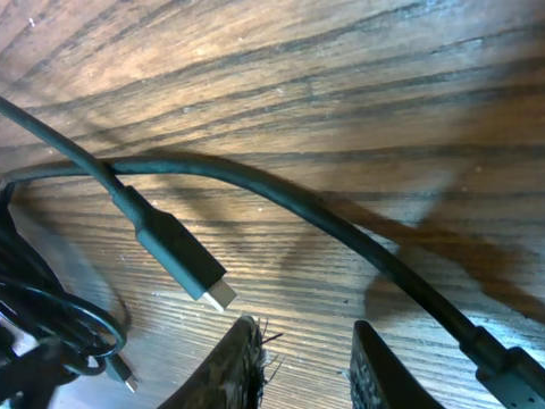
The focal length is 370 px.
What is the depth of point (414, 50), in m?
0.058
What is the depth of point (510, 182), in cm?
6.3
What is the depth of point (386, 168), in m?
0.072
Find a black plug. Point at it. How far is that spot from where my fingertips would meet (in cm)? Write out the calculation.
Where the fingertips would meet: pixel (310, 338), depth: about 9.5 cm
Black plug: pixel (182, 255), depth: about 8.9 cm
Ahead = object depth - fingertip depth = 8.9 - 9.5 = -0.6 cm
Right of the fingertips: about -3.1 cm
Down from the fingertips: about -2.2 cm
Straight-line distance = sqrt(ahead^2 + right^2 + down^2) = sqrt((-0.6)^2 + (-3.1)^2 + (-2.2)^2) = 3.8 cm
